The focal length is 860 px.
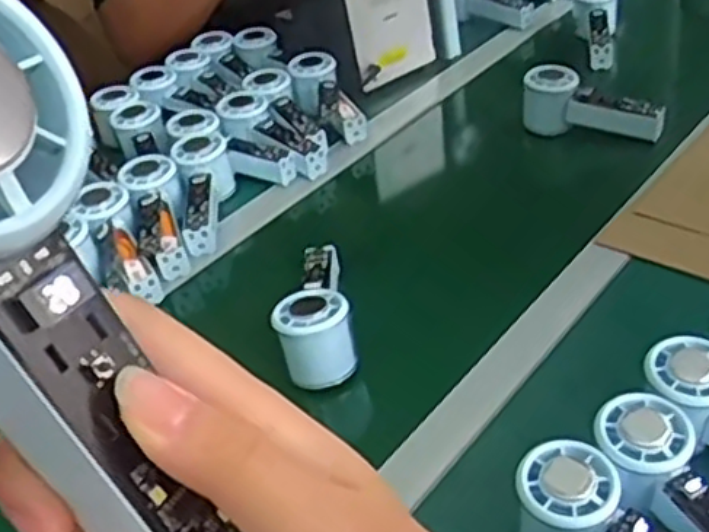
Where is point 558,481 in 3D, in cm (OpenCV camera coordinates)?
(11.5, 12.2, 47.6)

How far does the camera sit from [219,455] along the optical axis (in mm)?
187

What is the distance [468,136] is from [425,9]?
0.649 ft

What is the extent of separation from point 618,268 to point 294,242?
0.362 metres

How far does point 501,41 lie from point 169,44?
45.6 cm

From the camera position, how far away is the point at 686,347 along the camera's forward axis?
54.2 cm

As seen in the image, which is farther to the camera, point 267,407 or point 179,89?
point 179,89

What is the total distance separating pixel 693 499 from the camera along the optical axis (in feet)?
1.551

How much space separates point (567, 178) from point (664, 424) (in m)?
0.558

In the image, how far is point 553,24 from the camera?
1201mm

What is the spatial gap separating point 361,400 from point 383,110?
1.640 ft

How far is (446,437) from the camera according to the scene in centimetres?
70.0

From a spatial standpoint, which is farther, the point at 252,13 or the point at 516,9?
the point at 252,13

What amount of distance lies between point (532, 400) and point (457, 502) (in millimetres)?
106

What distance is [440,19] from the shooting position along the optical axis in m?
1.079

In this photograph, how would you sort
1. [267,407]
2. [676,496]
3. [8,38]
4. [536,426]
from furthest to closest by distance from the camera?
1. [536,426]
2. [676,496]
3. [267,407]
4. [8,38]

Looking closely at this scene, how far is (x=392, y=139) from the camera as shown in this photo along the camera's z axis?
1.131m

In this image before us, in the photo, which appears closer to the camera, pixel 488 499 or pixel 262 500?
pixel 262 500

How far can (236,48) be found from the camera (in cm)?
112.1

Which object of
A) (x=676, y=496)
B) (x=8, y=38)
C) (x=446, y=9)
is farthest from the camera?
(x=446, y=9)

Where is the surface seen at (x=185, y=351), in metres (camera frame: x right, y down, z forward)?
(-0.042, 0.021, 0.216)

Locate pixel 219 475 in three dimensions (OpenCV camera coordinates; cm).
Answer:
(-2.9, 4.5, 18.8)

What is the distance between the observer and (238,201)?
0.945m
